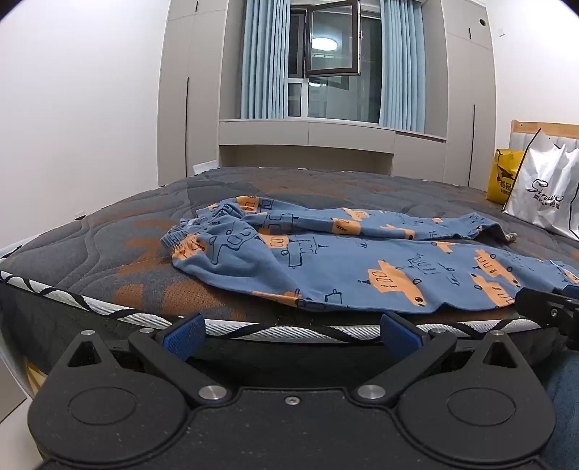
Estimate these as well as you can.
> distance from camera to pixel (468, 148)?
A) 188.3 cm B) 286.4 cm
A
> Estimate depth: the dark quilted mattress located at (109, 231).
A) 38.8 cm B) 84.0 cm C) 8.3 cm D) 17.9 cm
A
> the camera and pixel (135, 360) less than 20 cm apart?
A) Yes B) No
A
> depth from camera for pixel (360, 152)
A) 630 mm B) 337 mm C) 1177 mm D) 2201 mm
D
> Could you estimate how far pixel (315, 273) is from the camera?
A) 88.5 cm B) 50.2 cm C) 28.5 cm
C
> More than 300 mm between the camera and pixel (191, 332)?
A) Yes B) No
B
